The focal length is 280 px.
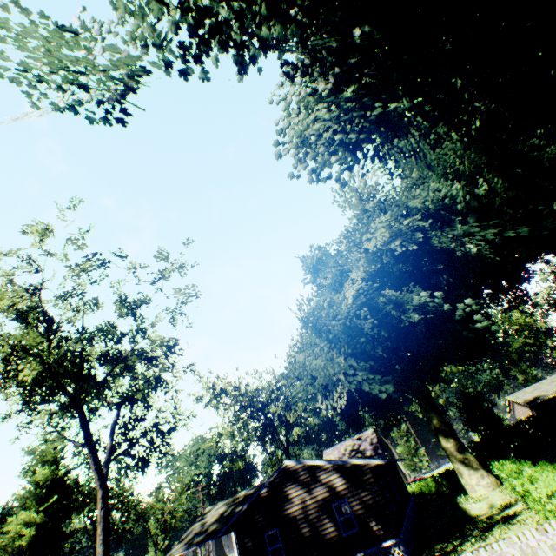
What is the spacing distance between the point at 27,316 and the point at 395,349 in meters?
24.6

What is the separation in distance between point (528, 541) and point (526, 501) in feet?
36.7

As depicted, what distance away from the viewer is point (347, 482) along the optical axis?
17.8m

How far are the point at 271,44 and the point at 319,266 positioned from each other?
2151 cm

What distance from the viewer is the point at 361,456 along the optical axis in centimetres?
5084

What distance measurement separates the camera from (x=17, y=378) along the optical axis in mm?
16188

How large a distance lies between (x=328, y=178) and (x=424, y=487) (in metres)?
41.8

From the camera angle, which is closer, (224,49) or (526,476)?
(224,49)

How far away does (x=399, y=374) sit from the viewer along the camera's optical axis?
69.9 feet

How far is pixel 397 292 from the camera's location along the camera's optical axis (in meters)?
20.6

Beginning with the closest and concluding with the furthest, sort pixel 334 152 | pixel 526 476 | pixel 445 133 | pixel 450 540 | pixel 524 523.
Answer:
pixel 334 152 → pixel 445 133 → pixel 526 476 → pixel 524 523 → pixel 450 540

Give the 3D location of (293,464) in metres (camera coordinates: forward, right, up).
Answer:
(19.61, 1.07, -13.14)

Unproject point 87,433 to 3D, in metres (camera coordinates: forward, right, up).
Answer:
(16.62, -11.40, -9.27)

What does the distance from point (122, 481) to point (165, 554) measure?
194 feet

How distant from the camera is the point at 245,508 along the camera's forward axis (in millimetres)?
19078

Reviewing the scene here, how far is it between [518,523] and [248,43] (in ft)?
76.2

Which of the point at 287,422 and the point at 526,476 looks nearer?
the point at 526,476

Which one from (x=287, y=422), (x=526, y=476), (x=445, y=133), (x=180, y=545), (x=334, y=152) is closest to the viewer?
(x=334, y=152)

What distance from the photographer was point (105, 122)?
7.34 metres

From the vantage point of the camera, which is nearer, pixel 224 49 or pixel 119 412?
pixel 224 49

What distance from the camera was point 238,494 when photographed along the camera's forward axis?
2442cm

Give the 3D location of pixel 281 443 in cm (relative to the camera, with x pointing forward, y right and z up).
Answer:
(3803, 53, -2264)

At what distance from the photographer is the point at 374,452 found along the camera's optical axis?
50.2 meters
